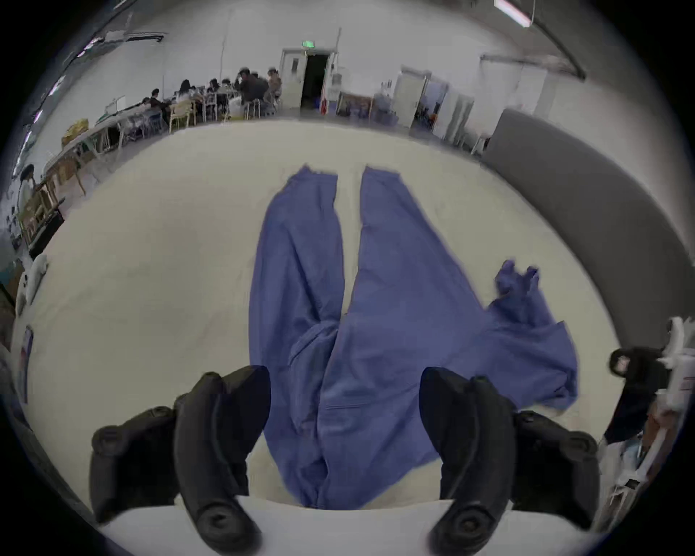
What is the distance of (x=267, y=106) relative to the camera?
3.502m

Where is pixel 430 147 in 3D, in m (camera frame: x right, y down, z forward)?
(0.464, -0.735, 0.943)

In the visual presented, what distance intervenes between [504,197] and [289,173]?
0.849m

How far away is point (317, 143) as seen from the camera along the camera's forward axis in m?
0.581

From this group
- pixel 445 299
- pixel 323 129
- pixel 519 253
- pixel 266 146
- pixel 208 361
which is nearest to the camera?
pixel 208 361

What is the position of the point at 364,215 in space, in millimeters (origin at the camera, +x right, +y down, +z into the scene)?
(26, -100, 311)

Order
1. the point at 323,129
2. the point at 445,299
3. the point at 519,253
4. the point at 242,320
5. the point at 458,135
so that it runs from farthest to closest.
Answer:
the point at 458,135, the point at 323,129, the point at 519,253, the point at 445,299, the point at 242,320

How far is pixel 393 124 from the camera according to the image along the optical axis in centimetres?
481.7

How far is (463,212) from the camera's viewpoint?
16.74 inches

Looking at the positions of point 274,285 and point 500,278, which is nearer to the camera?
point 274,285

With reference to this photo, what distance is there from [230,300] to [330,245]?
5.16 inches

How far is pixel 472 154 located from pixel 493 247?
6790 mm

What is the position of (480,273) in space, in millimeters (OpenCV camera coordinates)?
(214, -8, 287)

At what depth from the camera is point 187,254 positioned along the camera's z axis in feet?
0.707

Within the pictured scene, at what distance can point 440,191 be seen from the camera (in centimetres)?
48.0

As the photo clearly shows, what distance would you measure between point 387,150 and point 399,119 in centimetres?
682.8

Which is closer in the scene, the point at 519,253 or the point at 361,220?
the point at 361,220

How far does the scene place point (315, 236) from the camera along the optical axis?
252 millimetres

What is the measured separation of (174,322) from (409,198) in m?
0.429

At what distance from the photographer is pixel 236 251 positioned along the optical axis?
23.2 centimetres

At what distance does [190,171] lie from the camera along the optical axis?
0.367 metres

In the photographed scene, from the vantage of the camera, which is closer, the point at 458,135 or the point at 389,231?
the point at 389,231

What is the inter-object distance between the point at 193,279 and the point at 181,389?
4.91 inches
